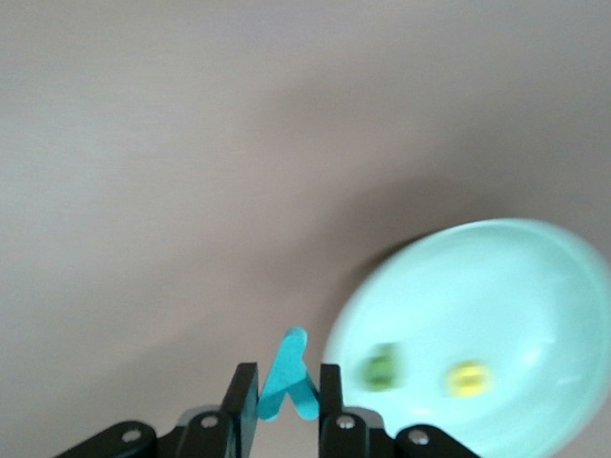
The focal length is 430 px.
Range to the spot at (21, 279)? It's roughly 26.1 cm from the lens.
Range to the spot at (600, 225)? It's roughly 28.4 cm from the lens.
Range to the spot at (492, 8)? It's roughly 24.3 cm from the lens.
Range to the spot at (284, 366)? It's roughly 15.2 cm from the lens.
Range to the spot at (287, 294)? It's roughly 27.8 cm from the lens.
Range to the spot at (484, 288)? It's roughly 28.4 cm from the lens.
